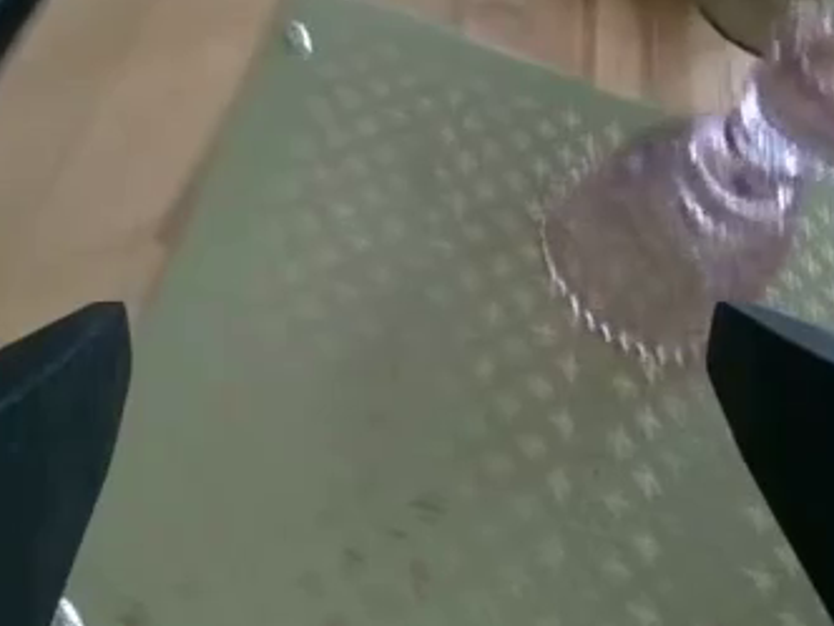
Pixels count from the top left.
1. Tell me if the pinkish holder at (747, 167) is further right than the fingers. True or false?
True
